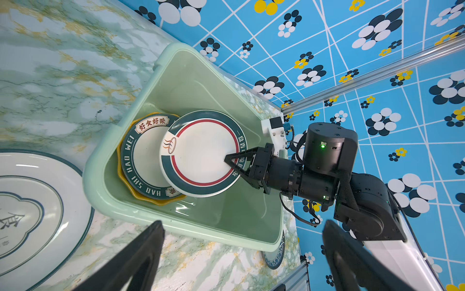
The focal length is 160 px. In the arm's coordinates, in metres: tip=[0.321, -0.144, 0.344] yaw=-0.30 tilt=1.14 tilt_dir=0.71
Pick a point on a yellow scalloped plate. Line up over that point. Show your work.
Yellow scalloped plate: pixel (158, 202)
Going straight down, the gripper lands at: (103, 218)
Gap right in the image ≈ 0.085 m
Gap up in the image ≈ 0.027 m
Image right, in the arm's axes = (cos(yaw), sin(yaw)) = (cos(-0.30), sin(-0.30)) = (0.955, -0.296)
Image up, in the arm's axes = (-sin(yaw), cos(yaw)) = (0.296, 0.955)
Move = gap right · image right + gap up · image up = 0.085 · (0.955, -0.296) + 0.027 · (0.296, 0.955) = (0.089, 0.001) m
Target = tip + move = (0.321, -0.144) + (0.089, 0.001) = (0.410, -0.143) m
Length of the move = √(0.089² + 0.001²) = 0.089 m
Lined up before the move (within 0.02 m)? 0.089 ≥ 0.02, so no
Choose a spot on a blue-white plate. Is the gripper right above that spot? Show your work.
Blue-white plate: pixel (204, 135)
Going straight down, the gripper lands at: (103, 218)
Gap right in the image ≈ 0.108 m
Gap up in the image ≈ 0.149 m
Image right, in the arm's axes = (cos(yaw), sin(yaw)) = (cos(-0.30), sin(-0.30)) = (0.955, -0.296)
Image up, in the arm's axes = (-sin(yaw), cos(yaw)) = (0.296, 0.955)
Move = gap right · image right + gap up · image up = 0.108 · (0.955, -0.296) + 0.149 · (0.296, 0.955) = (0.147, 0.110) m
Target = tip + move = (0.321, -0.144) + (0.147, 0.110) = (0.468, -0.034) m
Length of the move = √(0.147² + 0.110²) = 0.184 m
Lined up (within 0.02 m)? 0.184 ≥ 0.02, so no
